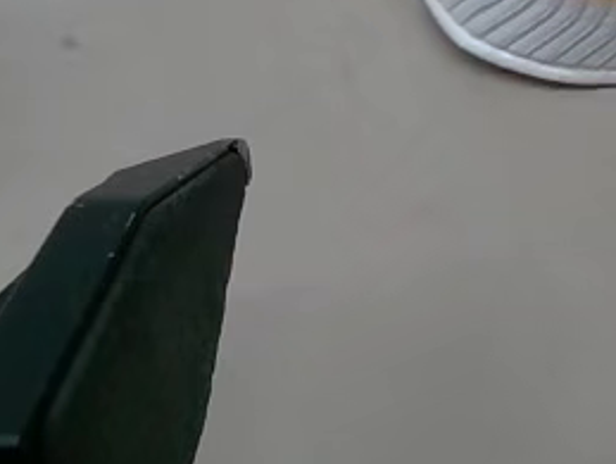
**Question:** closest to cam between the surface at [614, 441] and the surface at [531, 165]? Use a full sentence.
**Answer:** Checking the surface at [614, 441] against the surface at [531, 165], the one with less depth is the surface at [614, 441].

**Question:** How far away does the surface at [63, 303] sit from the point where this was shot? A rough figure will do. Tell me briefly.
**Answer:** From the lens, the surface at [63, 303] is about 72mm away.

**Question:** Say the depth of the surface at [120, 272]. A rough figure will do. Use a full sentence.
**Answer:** The photo places the surface at [120, 272] at a depth of 74mm.

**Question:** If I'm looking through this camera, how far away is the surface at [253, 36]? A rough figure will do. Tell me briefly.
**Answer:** The surface at [253, 36] appears at a camera distance of 179mm.

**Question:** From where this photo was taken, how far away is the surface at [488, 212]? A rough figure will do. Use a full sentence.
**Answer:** Looking through the camera, the surface at [488, 212] is about 152mm away.

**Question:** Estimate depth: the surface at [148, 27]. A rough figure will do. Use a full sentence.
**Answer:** The z-distance from the camera to the surface at [148, 27] is 183mm.

